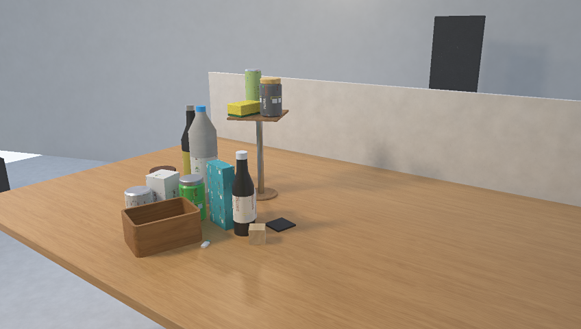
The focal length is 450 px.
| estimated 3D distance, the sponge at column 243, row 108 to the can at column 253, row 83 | 0.12 m |
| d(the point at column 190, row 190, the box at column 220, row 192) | 0.10 m |
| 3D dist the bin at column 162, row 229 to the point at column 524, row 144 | 1.15 m |
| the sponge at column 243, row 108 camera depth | 1.38 m |
